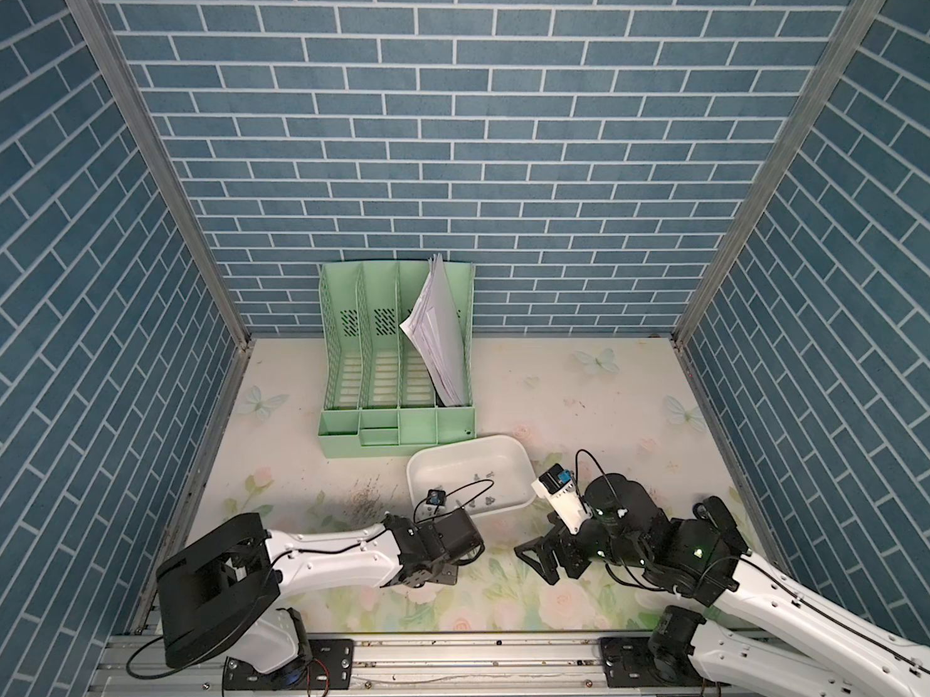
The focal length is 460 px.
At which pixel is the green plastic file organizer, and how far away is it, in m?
(378, 395), 1.104 m
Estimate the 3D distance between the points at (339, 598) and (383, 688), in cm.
16.0
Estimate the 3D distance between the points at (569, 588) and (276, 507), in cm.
58.2
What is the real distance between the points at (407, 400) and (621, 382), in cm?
53.4
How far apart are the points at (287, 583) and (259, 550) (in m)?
0.048
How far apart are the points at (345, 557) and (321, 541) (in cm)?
3.3
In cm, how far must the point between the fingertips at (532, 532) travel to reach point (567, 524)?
10.6
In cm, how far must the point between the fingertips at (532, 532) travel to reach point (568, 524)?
10.7
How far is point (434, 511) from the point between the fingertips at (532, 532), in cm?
16.4
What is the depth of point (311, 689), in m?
0.725
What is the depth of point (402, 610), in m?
0.805
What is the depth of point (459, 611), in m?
0.808
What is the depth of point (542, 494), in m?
0.672
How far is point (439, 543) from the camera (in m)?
0.651
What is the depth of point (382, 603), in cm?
81.4
